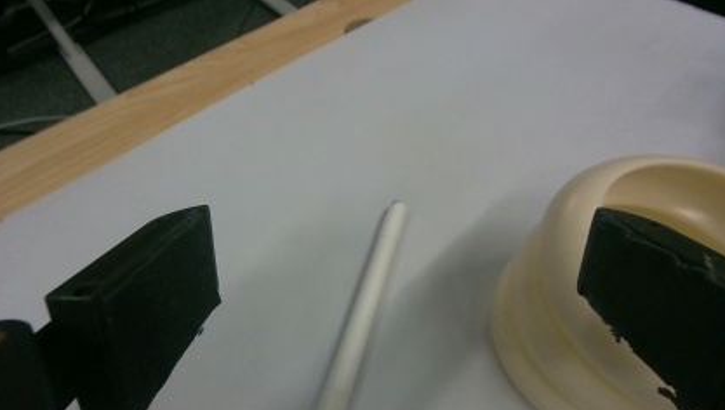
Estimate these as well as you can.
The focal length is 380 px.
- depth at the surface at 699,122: 30 cm.
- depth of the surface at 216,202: 25 cm.
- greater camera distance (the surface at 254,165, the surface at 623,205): The surface at 254,165.
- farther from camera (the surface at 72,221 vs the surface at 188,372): The surface at 72,221.
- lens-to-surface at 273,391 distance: 19 cm.
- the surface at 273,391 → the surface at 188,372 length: 5 cm.
